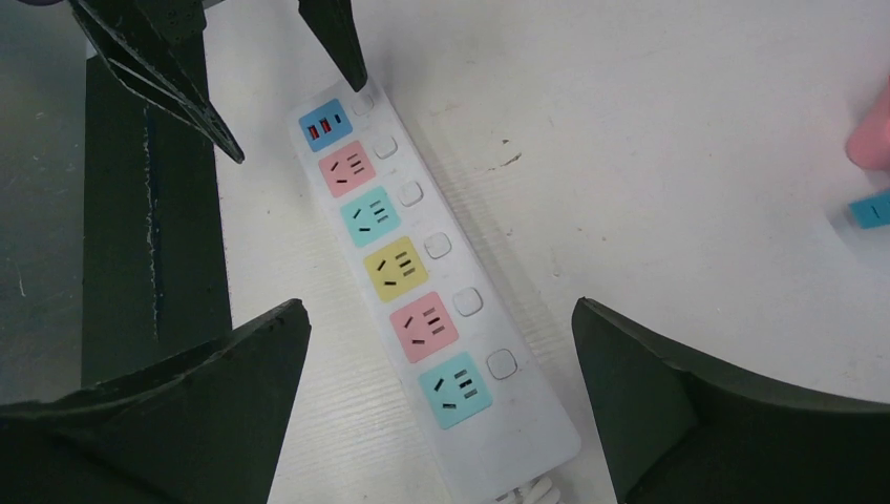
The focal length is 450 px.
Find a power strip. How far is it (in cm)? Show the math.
Pixel: (492, 419)
Edge pixels: (374, 318), (476, 259)
Apparent span = √((476 − 374)² + (318 − 259)²) = 118 px
Physical span ≈ 7.3 cm
Distance from the camera = focal length × physical span / apparent span = 450 × 7.3 / 118 = 27.8 cm
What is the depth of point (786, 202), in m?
0.285
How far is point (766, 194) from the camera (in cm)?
28.9
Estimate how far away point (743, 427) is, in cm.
6.6
